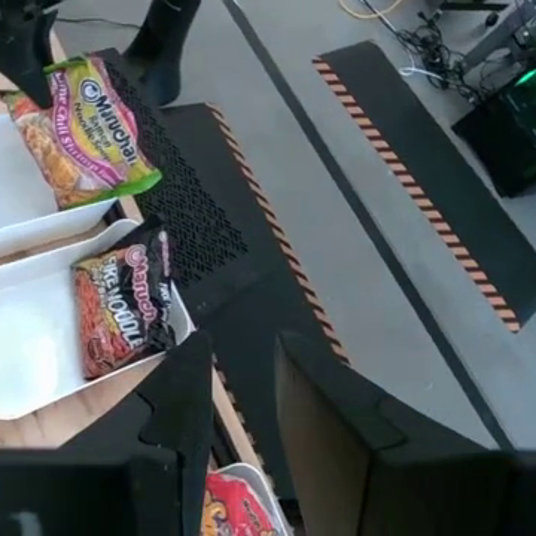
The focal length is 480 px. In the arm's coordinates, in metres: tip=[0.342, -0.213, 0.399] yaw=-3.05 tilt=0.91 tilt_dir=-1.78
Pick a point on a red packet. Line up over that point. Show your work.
Red packet: pixel (237, 501)
Going straight down, the gripper lands at: (54, 481)
Gap right in the image: about 0.140 m
Gap up in the image: about -0.018 m
Image right, in the arm's axes = (cos(yaw), sin(yaw)) = (cos(-3.05), sin(-3.05)) = (-0.996, -0.091)
Image up, in the arm's axes = (-sin(yaw), cos(yaw)) = (0.091, -0.996)
Move = gap right * image right + gap up * image up = 0.140 * (-0.996, -0.091) + (-0.018) * (0.091, -0.996) = (-0.141, 0.005) m
New position = tip + move = (0.342, -0.213) + (-0.141, 0.005) = (0.201, -0.208) m
Length of the move = sqrt((-0.141)^2 + 0.005^2) = 0.141 m
Lined up to begin with (within 0.02 m)? 0.141 >= 0.02, so no
